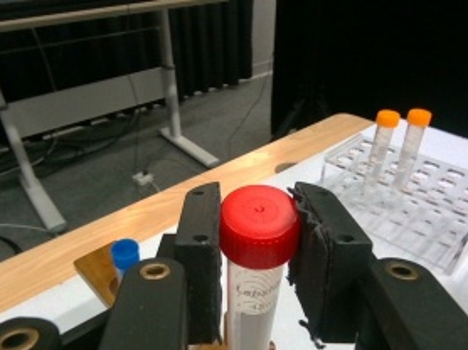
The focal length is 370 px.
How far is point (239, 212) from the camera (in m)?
0.09
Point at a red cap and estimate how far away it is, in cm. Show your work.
Pixel: (258, 212)
Edge pixels: (260, 185), (260, 268)
Size in pixels = 268 - 185 = 83 px
True size ≈ 2.1 cm
Depth = focal length · true size / size in pixels = 370 · 2.1 / 83 = 9.4 cm
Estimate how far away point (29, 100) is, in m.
1.49
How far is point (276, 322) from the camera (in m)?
0.31
